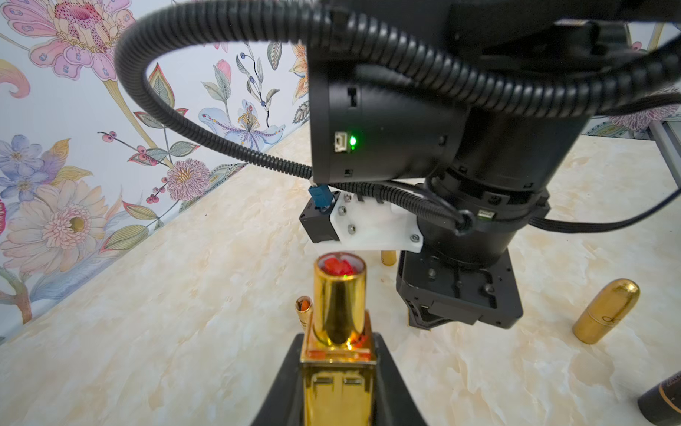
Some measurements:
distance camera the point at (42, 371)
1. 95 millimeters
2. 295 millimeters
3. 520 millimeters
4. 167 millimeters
2.
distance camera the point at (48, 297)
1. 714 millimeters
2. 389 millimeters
2.
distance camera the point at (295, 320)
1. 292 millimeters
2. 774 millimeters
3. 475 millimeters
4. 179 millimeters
1.
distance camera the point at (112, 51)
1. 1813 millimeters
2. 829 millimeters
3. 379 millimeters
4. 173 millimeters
3.
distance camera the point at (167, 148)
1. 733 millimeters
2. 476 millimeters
2.
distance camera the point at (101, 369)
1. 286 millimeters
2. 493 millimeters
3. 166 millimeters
1.
